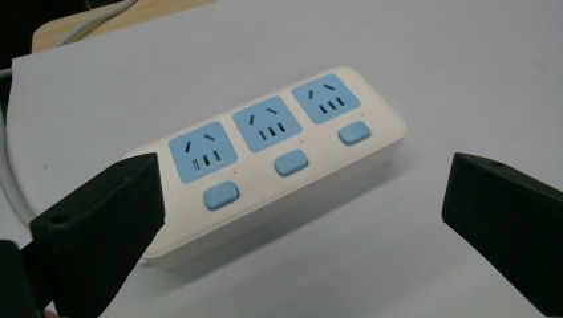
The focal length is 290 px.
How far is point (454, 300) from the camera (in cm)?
14.6
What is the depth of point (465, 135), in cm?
19.7
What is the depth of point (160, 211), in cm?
8.8
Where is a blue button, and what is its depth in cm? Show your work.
Position in the image: (219, 195)
Opposite edges: (205, 203), (237, 187)
Size in the image = √((237 - 205)² + (203 - 187)²) = 36 px
Real size ≈ 1.8 cm
Depth = focal length × real size / size in the image = 290 × 1.8 / 36 = 14.5 cm
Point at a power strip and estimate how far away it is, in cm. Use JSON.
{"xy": [255, 162], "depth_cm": 16.2}
